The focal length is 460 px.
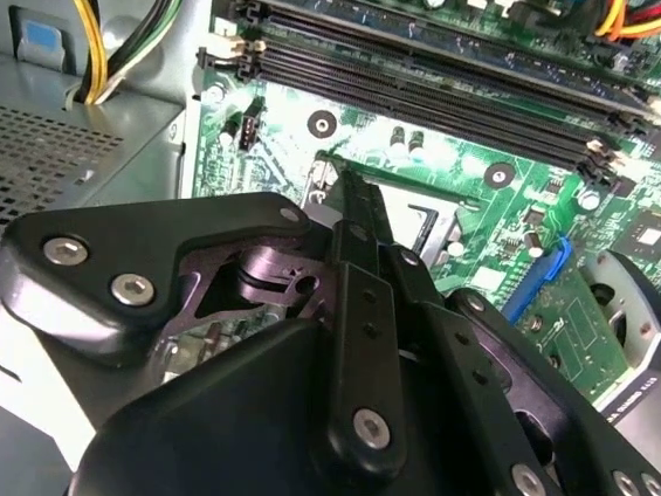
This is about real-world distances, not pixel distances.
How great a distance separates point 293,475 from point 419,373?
0.127ft

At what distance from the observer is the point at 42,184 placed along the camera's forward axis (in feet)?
0.43

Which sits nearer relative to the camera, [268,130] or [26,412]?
[26,412]

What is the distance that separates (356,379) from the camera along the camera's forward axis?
0.240 feet

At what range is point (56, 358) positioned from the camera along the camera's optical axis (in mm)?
68

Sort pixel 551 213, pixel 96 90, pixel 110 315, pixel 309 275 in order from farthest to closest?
pixel 551 213, pixel 96 90, pixel 309 275, pixel 110 315

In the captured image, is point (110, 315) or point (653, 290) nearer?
point (110, 315)

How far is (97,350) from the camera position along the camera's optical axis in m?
0.07

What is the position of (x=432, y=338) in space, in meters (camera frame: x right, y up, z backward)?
(0.021, -0.018, -0.096)

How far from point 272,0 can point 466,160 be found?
3.87 inches

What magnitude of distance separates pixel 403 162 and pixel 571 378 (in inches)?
4.07

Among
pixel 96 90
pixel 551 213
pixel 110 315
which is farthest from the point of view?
pixel 551 213

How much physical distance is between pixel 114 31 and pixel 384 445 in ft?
0.61

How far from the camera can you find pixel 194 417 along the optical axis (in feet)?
0.20

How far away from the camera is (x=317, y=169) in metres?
0.19

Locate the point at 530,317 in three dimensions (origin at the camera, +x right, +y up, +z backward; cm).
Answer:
(8.8, -3.1, -20.6)

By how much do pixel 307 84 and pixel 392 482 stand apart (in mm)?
141

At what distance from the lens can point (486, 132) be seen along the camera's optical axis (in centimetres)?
17.5

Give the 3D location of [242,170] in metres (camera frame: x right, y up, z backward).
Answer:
(-0.038, 0.034, -0.201)

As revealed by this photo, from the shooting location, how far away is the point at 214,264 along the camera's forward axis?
0.328 ft

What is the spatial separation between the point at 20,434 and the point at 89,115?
0.11 m

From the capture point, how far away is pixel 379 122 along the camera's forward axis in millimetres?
181

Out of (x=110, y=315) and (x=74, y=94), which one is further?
(x=74, y=94)
